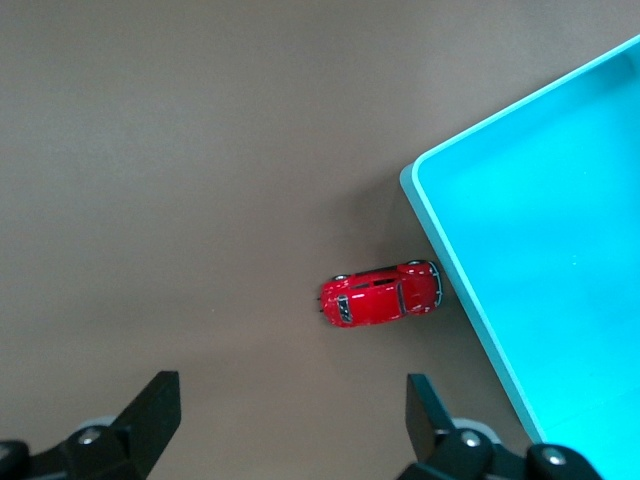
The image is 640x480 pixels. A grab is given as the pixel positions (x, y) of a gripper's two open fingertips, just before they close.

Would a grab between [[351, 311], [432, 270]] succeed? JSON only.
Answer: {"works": false, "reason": "too_narrow"}

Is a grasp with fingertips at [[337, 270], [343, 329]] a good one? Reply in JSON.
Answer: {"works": true}

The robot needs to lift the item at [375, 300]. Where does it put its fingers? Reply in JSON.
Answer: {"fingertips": [[377, 259], [385, 324]]}

